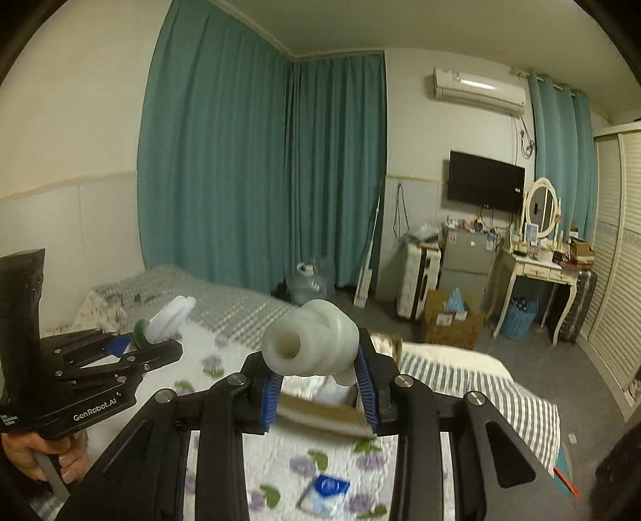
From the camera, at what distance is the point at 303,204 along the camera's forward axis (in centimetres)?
225.7

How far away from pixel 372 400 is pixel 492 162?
7.191 feet

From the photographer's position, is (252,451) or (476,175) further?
(476,175)

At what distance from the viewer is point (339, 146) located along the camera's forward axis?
201.8cm

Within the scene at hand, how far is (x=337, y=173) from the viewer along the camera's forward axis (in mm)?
2093

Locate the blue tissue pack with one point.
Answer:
(327, 493)

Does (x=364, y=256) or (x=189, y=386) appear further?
(x=364, y=256)

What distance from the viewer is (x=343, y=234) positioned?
2.21 meters

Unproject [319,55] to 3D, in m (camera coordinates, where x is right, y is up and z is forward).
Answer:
(0.002, 2.069, 1.740)

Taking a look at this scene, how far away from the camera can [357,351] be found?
0.10m

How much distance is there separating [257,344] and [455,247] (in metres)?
1.54

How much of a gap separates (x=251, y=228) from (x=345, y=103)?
1.39 m

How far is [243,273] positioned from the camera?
69.78 inches

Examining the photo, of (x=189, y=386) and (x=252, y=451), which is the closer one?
(x=252, y=451)

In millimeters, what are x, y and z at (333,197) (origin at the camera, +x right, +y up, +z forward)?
(120, 644, 2165)

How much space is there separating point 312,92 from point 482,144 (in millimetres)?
1593

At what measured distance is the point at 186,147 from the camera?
1079mm

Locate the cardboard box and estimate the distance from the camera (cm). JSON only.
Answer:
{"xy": [321, 409], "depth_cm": 32.6}

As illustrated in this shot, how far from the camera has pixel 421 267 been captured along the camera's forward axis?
1.66m
